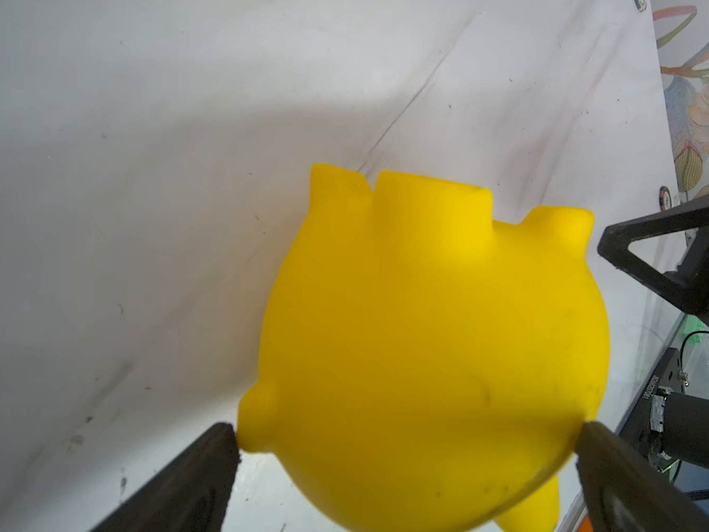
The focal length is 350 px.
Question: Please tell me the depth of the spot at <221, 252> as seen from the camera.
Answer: The spot at <221, 252> has a depth from the camera of 13.9 cm.

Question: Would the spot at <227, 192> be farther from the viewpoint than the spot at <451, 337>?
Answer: Yes.

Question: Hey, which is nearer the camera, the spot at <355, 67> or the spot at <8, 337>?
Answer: Out of the spot at <355, 67> and the spot at <8, 337>, closest to the camera is the spot at <8, 337>.

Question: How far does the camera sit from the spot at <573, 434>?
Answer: The photo places the spot at <573, 434> at a depth of 8.0 cm.

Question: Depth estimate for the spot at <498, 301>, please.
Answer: By my estimate, the spot at <498, 301> is 7.4 cm from the camera.

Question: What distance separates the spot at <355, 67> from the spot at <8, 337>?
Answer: The vector from the spot at <355, 67> to the spot at <8, 337> has a length of 15.3 cm.

